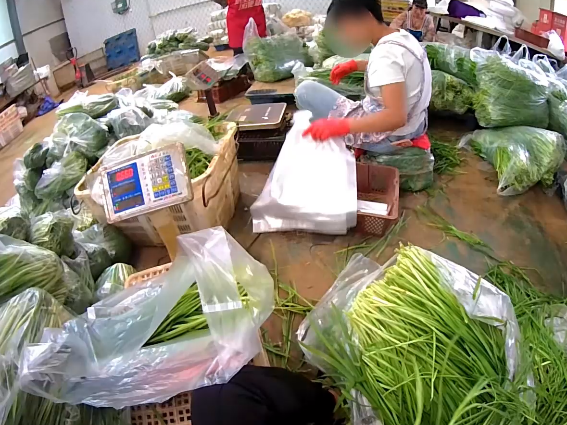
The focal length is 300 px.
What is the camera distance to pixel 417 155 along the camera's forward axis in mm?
1150

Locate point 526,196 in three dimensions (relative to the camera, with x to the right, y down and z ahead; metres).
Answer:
(1.233, -0.115, 1.127)

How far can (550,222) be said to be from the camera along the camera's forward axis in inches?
39.98

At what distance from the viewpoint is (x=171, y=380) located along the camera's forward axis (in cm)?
39.0

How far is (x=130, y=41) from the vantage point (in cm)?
494.9

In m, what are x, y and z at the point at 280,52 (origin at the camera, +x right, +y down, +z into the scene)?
(-0.029, -1.259, 2.070)

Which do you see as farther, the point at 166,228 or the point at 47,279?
the point at 166,228

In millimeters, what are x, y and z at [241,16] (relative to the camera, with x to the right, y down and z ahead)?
(-366, -1660, 2073)

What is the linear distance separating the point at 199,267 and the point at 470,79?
6.165 feet

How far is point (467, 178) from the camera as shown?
1.307 metres

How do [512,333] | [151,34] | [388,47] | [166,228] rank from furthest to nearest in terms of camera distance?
[151,34], [388,47], [166,228], [512,333]

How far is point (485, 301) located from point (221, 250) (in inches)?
23.60

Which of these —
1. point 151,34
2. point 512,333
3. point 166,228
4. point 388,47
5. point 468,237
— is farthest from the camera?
point 151,34

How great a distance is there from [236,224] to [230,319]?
0.860 meters

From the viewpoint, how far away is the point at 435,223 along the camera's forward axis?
1.117 metres

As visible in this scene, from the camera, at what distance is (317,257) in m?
1.065

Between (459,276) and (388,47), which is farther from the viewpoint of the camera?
(388,47)

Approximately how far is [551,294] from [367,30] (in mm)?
1253

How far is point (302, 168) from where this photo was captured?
1.095 metres

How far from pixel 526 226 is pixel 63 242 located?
190.8 cm

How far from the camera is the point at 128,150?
99.1 centimetres

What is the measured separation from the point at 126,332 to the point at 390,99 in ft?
3.418
